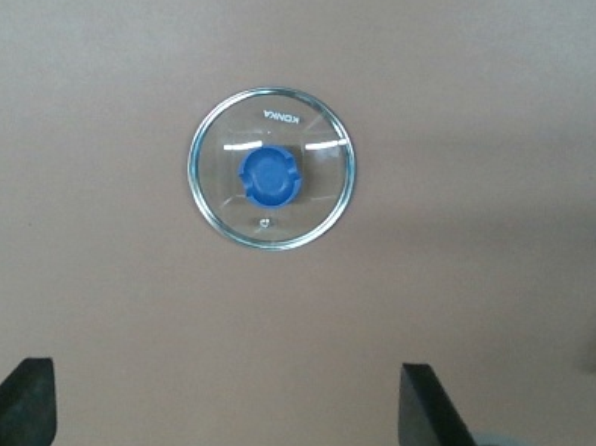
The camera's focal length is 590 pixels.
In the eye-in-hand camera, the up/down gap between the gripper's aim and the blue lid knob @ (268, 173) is 3cm up.
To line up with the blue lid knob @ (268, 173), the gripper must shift right.
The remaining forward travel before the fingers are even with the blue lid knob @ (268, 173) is 40cm.
